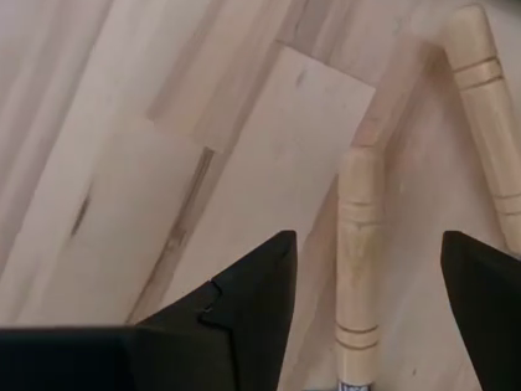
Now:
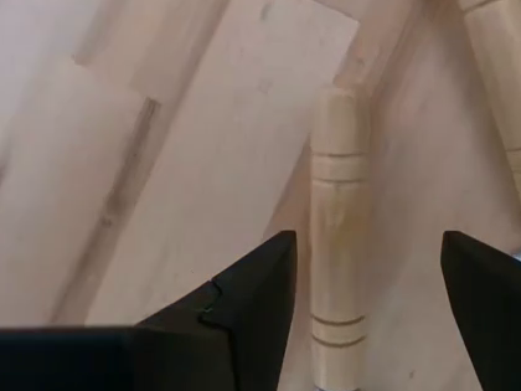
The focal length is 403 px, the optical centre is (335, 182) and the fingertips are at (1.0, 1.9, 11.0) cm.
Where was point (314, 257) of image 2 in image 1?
[339, 279]
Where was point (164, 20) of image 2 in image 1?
[218, 85]
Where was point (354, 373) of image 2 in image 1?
[369, 370]
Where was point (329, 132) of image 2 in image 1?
[353, 185]
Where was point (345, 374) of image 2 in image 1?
[362, 371]
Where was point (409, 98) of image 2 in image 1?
[416, 151]
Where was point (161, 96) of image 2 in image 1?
[216, 145]
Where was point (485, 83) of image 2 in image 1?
[476, 144]
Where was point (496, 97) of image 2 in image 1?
[485, 156]
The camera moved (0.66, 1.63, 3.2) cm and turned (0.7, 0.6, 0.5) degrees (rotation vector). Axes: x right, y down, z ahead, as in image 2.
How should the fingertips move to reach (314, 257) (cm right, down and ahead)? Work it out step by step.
In image 1: (339, 279)
Lens distortion: small
Corrected for the turn = (339, 279) rotated by (-0.7, -0.6, -0.5) degrees = (336, 284)
Parallax in y = 284 - 257 = 27 px
Pixels from centre = 284 - 182 = 102 px
Depth = (focal length * move down - pixels from centre * move ahead) / parallax = (403 * 1.63 - 102 * 3.2) / 27 = (656.89 - 326.4) / 27 = 330.49 / 27 = 12.2 cm
Right of the camera = (x - centre x) * depth / focal length = (314 - 335) * 12.2 / 403 = -0.6 cm
Down from the camera = (y - centre y) * depth / focal length = (257 - 182) * 12.2 / 403 = 2.3 cm
From the fingertips = (right, down, depth) - fingertips = (-0.6, 2.3, 12.2) - (1.0, 1.9, 11.0) = (-1.6, 0.4, 1.2) cm
Between the fingers? maybe
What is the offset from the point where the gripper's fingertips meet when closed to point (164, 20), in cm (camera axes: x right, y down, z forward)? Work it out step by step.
In image 1: (218, 85)
Lens distortion: small
Corrected for the turn = (218, 85) rotated by (-0.7, -0.6, -0.5) degrees = (213, 91)
Parallax in y = 91 - 20 = 71 px
Pixels from centre = 91 - 182 = -91 px
Depth = (focal length * move down - pixels from centre * move ahead) / parallax = (403 * 1.63 - (-91) * 3.2) / 71 = (656.89 - (-291.2)) / 71 = 948.09 / 71 = 13.4 cm
Right of the camera = (x - centre x) * depth / focal length = (164 - 335) * 13.4 / 403 = -5.7 cm
Down from the camera = (y - centre y) * depth / focal length = (20 - 182) * 13.4 / 403 = -5.4 cm
From the fingertips = (right, down, depth) - fingertips = (-5.7, -5.4, 13.4) - (1.0, 1.9, 11.0) = (-6.7, -7.3, 2.4) cm
Between the fingers? no
